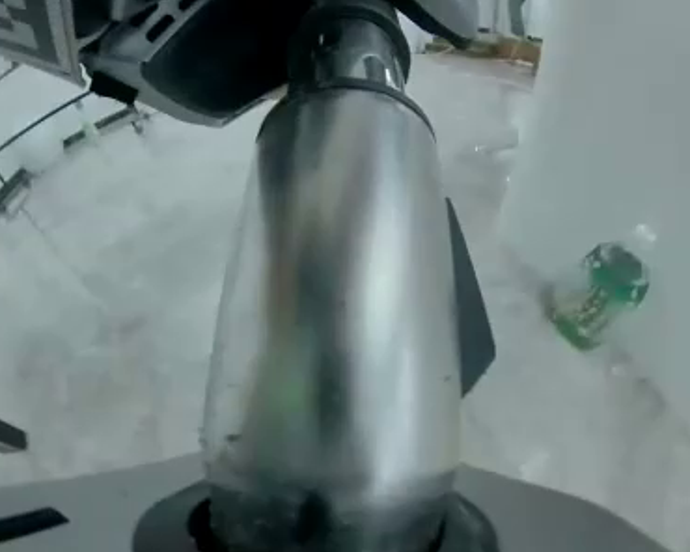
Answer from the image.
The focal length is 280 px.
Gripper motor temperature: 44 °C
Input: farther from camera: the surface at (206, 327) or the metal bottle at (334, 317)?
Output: surface at (206, 327)
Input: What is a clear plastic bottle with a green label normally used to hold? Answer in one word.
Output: Drinks
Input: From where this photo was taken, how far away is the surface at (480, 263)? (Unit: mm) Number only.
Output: 507
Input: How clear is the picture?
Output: The picture is rather soft and blurry, with a pale, washed-out background.
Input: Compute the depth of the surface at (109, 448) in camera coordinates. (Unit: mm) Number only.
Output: 306
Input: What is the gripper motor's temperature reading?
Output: The gripper motor's temperature reads 44 °C.
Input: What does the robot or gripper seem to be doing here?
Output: Possibly handling a shiny silver container
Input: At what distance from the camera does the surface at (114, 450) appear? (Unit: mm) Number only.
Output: 305
